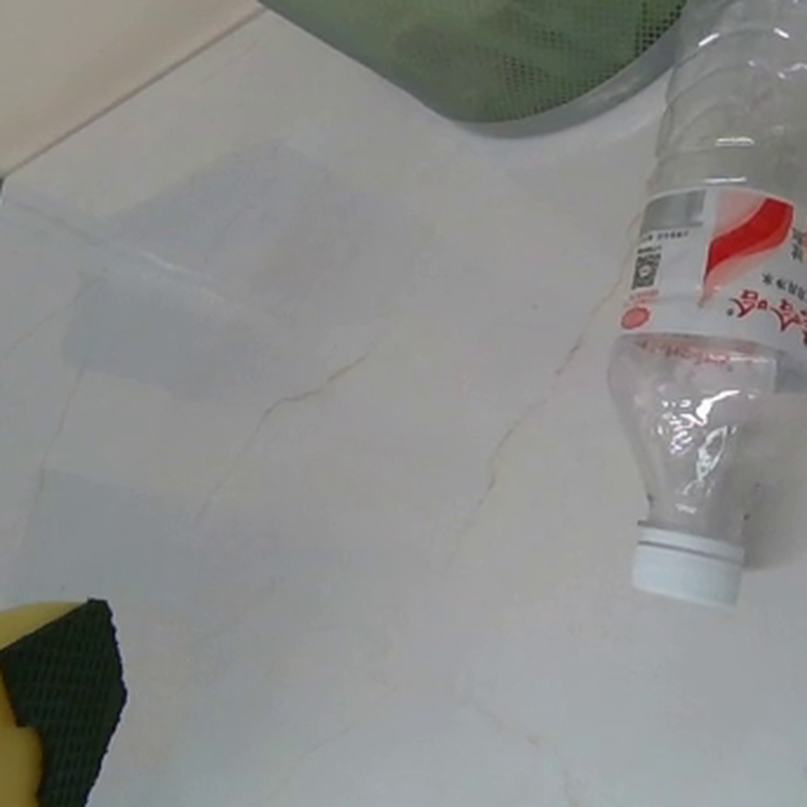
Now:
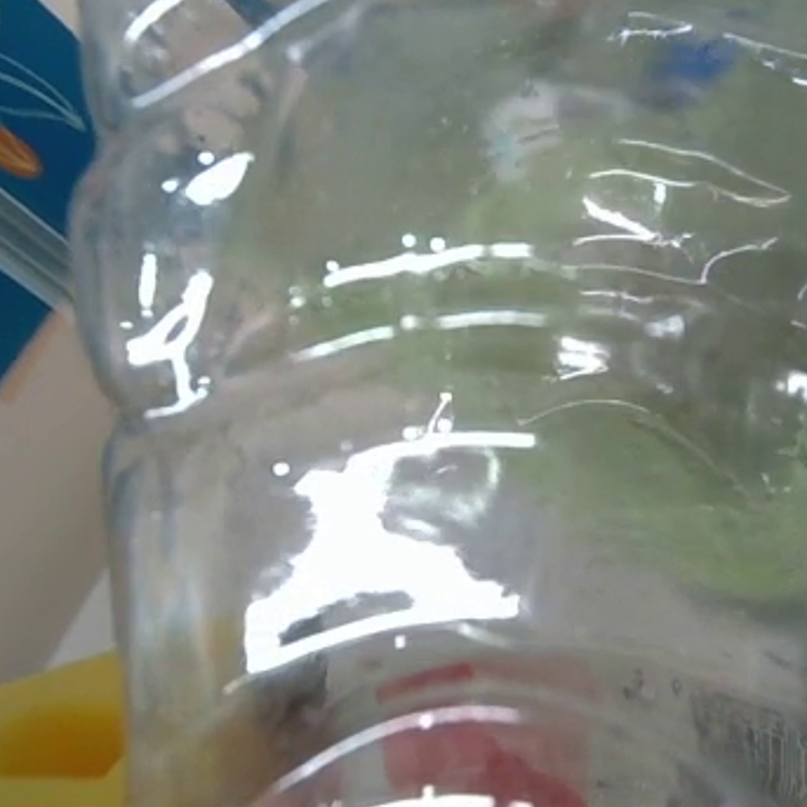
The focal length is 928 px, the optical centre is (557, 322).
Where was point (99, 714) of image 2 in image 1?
on the gripper
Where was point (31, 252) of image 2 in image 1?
out of view
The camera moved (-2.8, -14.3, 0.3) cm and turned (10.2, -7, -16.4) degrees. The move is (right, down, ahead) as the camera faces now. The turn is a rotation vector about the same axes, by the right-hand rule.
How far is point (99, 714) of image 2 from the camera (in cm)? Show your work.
Same point in image 1: it moves with the camera, so can't triangulate
Depth ≈ 7.2 cm
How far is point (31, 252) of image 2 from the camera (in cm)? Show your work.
Same point in image 1: out of view, so can't triangulate
Depth ≈ 80.9 cm
